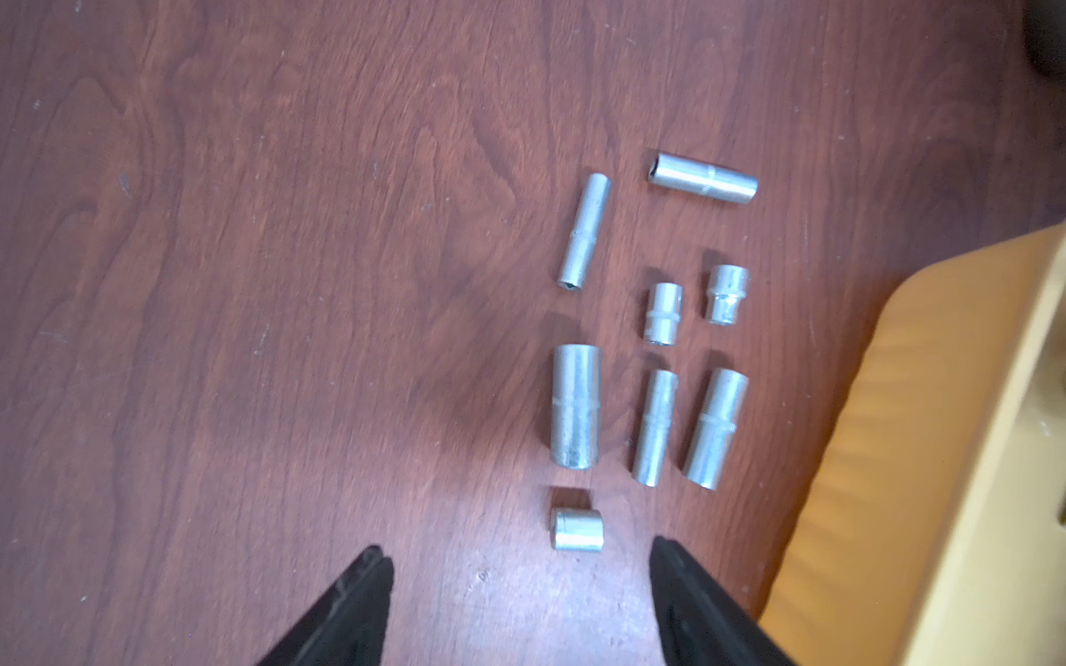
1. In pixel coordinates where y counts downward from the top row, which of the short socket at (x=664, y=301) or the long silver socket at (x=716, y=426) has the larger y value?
the long silver socket
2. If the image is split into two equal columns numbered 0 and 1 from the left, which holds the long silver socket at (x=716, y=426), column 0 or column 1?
column 1
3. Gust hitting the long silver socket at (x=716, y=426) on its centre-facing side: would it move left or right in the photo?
right
